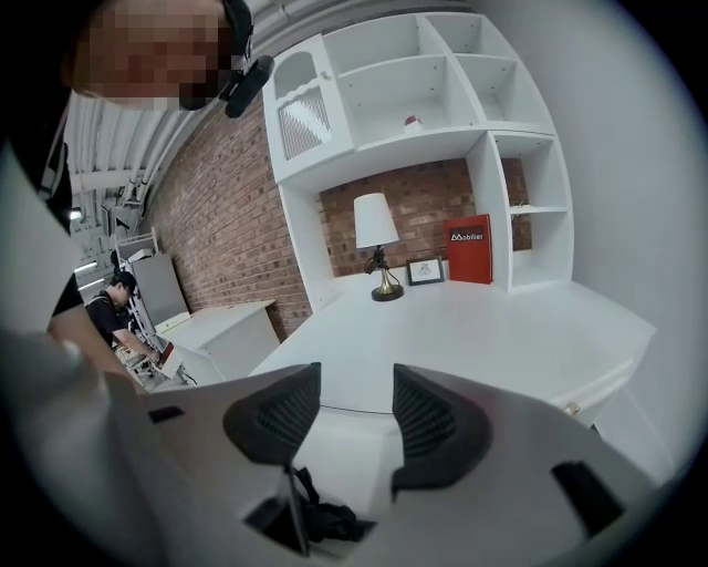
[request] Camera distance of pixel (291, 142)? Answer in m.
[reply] Approximately 0.454 m.
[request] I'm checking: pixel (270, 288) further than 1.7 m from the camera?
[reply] Nope
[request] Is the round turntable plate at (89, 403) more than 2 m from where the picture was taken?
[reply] No round turntable plate in view, so I can't say.
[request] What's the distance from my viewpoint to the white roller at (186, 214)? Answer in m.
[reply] I can't tell, because I don't see any white roller.
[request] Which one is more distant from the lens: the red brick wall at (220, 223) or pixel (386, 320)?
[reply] It would be the red brick wall at (220, 223).
